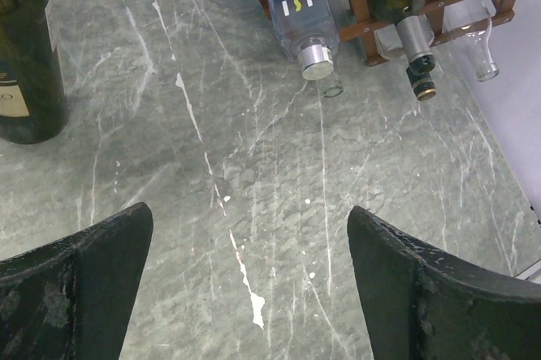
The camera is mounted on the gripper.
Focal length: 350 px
> After the green wine bottle seen at [1, 60] and the blue bottle seen at [297, 3] trade places, the blue bottle seen at [297, 3] ends up on which side of where it started in the image, left or right?
left
> Plotting raw top-origin pixel (x, y) centers on a standard y-up chart, which point sits nearer the chart's top, the green wine bottle seen at [1, 60] or the blue bottle seen at [297, 3]?
the green wine bottle
> To stack the blue bottle seen at [297, 3] on top of the green wine bottle seen at [1, 60], which way across the picture must the blue bottle seen at [297, 3] be moved, right or left?
left
> If every pixel's x were replaced by width minus x, which side would the rack seen at [359, 19] land on, left or right?
left
> If someone said the blue bottle seen at [297, 3] is farther from the camera than the green wine bottle seen at [1, 60], would they be wrong or right?
right
